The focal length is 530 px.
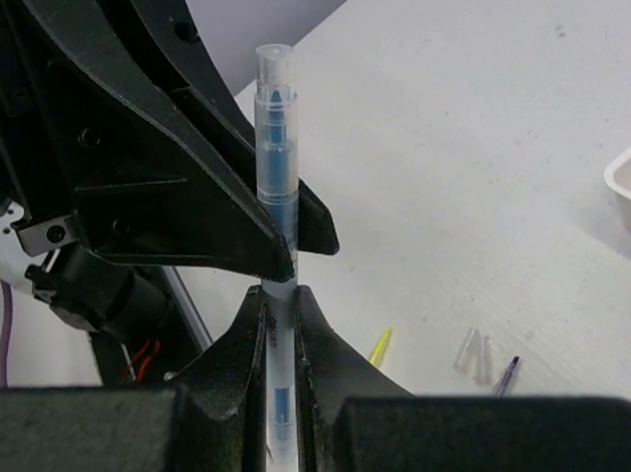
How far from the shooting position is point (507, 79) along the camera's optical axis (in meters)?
0.519

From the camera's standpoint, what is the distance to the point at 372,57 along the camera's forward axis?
62.9cm

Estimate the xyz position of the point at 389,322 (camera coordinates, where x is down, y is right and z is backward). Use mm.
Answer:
(71, 60, -435)

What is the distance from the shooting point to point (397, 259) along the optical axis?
1.520 feet

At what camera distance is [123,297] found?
1.550 ft

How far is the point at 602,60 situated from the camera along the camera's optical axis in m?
0.482

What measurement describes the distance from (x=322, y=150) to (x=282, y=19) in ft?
0.885

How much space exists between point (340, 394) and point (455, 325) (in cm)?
34.7

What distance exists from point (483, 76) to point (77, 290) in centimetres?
43.6

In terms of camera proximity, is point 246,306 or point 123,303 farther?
point 123,303

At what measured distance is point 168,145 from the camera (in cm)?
12.9

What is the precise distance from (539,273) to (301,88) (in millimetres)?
382

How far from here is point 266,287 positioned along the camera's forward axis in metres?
0.133

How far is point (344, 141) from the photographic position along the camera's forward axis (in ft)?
1.878

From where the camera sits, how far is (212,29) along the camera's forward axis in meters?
0.691

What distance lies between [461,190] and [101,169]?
370 mm

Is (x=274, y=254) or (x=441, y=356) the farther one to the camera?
(x=441, y=356)

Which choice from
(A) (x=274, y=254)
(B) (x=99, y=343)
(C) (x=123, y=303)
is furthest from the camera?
(B) (x=99, y=343)

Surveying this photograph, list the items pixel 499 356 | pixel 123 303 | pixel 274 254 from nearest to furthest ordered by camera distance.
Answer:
pixel 274 254, pixel 499 356, pixel 123 303

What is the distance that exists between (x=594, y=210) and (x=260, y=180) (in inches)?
14.52

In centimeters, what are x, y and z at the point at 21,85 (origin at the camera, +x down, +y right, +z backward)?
(-4.4, -8.7, -14.8)

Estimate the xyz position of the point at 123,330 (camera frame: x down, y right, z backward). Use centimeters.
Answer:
(9.1, -18.5, -49.5)

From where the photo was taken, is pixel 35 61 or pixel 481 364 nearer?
pixel 35 61
